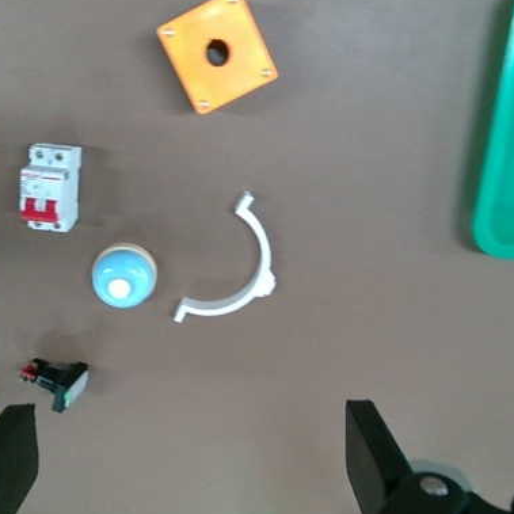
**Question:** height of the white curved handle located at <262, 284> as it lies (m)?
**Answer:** It's 0.018m tall.

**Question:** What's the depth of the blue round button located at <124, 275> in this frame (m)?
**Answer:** The blue round button located at <124, 275> sits about 0.510m away.

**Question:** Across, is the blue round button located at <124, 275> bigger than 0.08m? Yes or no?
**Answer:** no

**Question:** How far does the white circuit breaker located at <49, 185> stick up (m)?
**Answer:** It's 0.070m tall.

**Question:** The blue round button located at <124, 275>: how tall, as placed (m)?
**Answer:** It stands 0.040m high.

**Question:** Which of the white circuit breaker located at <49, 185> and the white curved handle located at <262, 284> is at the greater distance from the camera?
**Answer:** The white curved handle is more distant.

